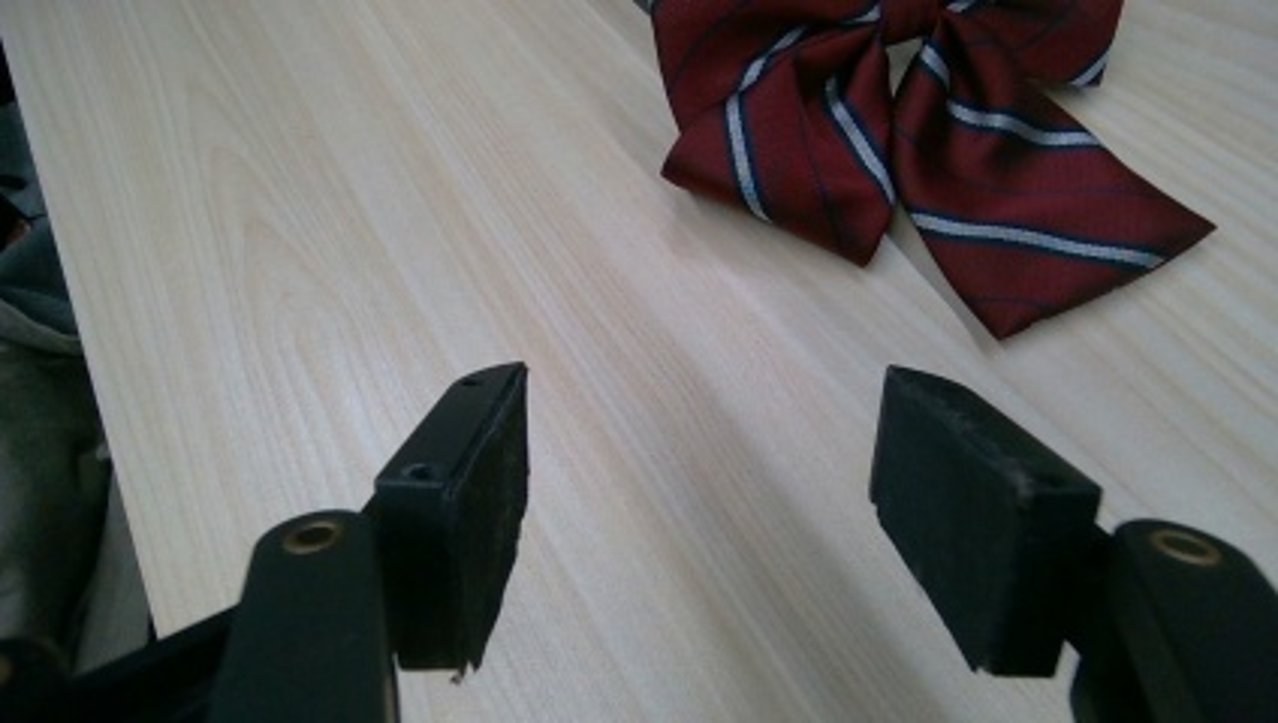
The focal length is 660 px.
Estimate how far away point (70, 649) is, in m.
0.249
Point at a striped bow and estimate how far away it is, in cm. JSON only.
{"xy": [1044, 224], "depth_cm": 17.2}
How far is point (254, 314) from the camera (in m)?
0.217
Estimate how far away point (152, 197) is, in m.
0.246
